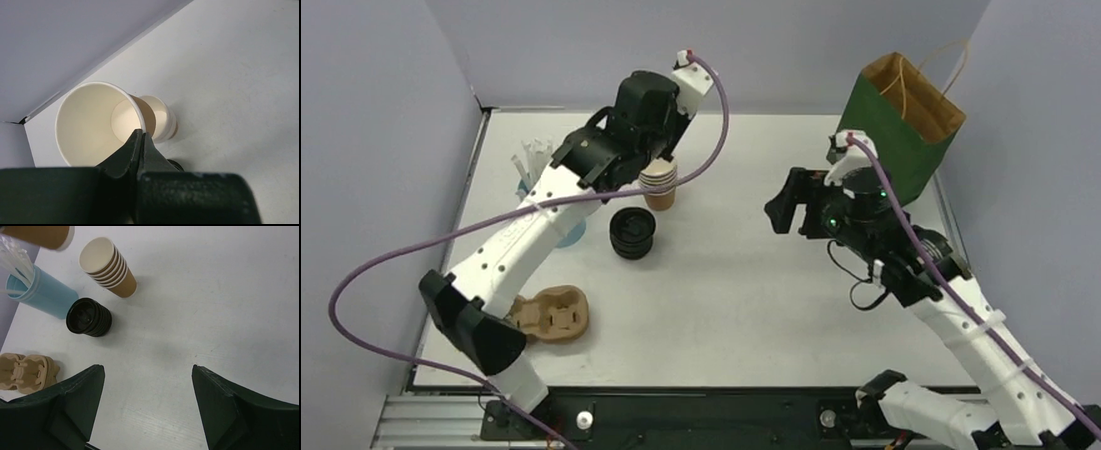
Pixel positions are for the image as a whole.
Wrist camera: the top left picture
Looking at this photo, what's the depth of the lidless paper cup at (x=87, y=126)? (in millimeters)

About 193 millimeters.

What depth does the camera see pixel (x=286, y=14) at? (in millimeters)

That's 425 millimeters.

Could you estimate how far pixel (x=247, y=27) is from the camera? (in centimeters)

Approximately 45.1 centimeters.

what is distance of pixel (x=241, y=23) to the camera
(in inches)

Close to 18.0 inches.

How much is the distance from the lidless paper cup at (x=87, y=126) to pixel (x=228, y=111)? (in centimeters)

I get 34.8 centimeters.

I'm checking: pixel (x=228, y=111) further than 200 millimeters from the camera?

yes

